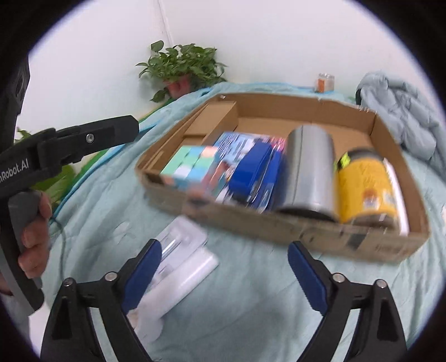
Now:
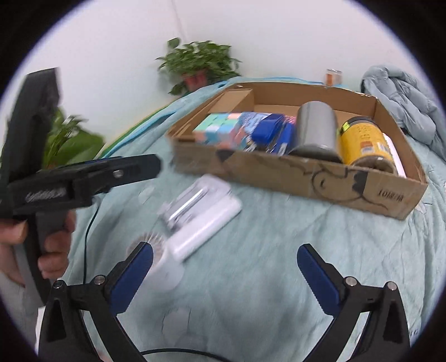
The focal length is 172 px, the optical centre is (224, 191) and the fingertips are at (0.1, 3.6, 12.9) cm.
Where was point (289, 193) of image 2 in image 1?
[273, 242]
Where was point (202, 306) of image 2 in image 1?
[183, 360]
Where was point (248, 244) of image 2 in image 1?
[226, 303]
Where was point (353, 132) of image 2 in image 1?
[355, 173]
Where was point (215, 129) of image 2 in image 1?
[185, 174]
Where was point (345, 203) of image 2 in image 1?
[336, 252]
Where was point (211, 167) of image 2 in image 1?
[185, 210]
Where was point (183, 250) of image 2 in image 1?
[159, 308]
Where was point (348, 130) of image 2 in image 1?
[347, 167]
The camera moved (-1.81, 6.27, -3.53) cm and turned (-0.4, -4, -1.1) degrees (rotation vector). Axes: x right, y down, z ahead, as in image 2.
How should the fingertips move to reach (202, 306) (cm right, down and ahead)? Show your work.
Same point in image 1: (183, 360)
Lens distortion: too large to triangulate
Depth by eye: about 16.0 cm
Right of the camera: about -2.4 cm
Down from the camera: about 12.9 cm
From the fingertips = (right, down, depth) - fingertips = (-2.4, 12.9, 16.0) - (0.1, 3.6, 12.9) = (-2.5, 9.3, 3.1) cm
Would the fingertips close on that exact spot? no
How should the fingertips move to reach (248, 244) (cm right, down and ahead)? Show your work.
Same point in image 1: (226, 303)
Lens distortion: too large to triangulate
Depth by eye: about 20.6 cm
Right of the camera: about 3.0 cm
Down from the camera: about 6.5 cm
From the fingertips = (right, down, depth) - fingertips = (3.0, 6.5, 20.6) - (0.1, 3.6, 12.9) = (2.9, 2.9, 7.7) cm
Would the fingertips close on that exact spot? no
